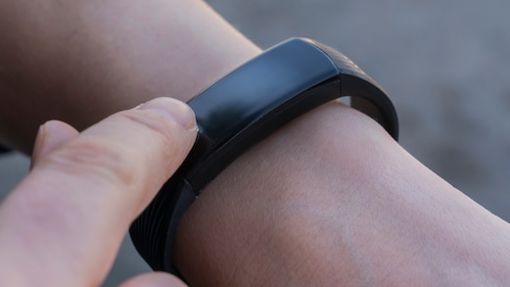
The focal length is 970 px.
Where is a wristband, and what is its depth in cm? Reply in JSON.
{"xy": [252, 122], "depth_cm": 21.8}
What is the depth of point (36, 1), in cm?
25.3
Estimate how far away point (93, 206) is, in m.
0.176
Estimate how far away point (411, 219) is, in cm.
21.4
